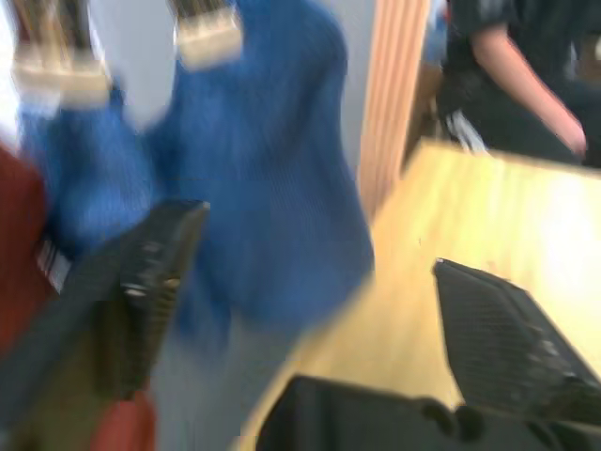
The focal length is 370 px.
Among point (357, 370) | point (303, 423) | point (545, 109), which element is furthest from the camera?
point (545, 109)

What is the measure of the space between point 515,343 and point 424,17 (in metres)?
0.807

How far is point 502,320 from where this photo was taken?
7.8 centimetres

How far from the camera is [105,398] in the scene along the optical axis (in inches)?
2.75

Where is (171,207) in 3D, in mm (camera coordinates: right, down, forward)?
(-32, -4, 92)

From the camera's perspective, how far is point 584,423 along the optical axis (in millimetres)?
65

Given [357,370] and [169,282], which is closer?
[169,282]

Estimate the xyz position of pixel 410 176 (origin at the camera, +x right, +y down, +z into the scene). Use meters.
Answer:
(0.132, -0.057, 0.441)

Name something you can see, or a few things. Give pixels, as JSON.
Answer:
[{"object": "blue socks", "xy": [271, 188]}]

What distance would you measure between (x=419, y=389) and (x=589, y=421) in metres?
0.155

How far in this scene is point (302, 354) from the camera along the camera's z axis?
237mm

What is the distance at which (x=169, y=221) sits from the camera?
0.083 m

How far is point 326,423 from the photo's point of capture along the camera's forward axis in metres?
0.049

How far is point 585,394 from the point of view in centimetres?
6.5

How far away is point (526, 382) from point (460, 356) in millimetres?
19

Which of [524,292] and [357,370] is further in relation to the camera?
[357,370]

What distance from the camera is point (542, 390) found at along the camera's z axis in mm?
70

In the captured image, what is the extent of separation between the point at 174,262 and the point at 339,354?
18.2 cm
